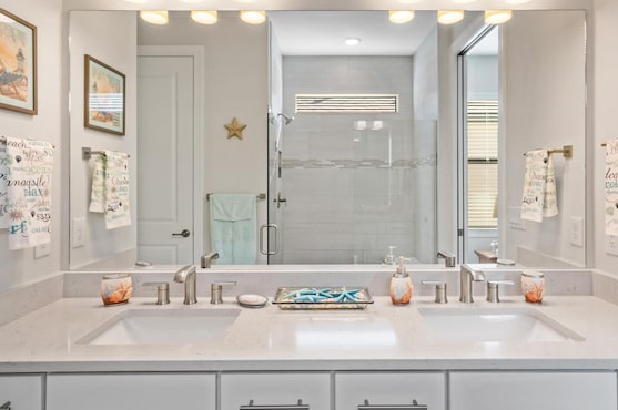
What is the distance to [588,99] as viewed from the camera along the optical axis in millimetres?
1729

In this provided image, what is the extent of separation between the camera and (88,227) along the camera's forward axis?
1821mm

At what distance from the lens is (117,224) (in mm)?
1813

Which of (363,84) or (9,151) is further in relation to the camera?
(363,84)

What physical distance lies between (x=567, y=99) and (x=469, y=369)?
1259mm

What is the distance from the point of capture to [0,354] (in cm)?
118

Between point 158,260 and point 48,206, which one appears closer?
point 48,206

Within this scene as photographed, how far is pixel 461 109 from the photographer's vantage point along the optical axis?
1926mm

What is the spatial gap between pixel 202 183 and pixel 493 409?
132 centimetres

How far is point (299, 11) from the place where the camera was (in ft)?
5.83

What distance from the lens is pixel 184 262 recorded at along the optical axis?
6.05 ft

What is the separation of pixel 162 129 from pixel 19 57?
530mm

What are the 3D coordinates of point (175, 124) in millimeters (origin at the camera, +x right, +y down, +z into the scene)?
(-552, -335, 1814)

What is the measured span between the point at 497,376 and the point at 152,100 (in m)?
1.58

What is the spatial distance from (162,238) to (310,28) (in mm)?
1079

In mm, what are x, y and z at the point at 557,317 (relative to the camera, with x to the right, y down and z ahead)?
(840, 380, 1459)

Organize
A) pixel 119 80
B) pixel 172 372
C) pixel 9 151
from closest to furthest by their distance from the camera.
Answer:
pixel 172 372 → pixel 9 151 → pixel 119 80

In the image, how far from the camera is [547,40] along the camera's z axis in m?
1.78

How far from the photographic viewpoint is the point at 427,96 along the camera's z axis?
1.87m

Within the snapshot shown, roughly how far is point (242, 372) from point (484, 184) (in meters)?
1.31

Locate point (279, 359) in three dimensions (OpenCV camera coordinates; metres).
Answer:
(-0.08, 0.40, 1.13)

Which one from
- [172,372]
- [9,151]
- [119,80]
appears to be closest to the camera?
[172,372]
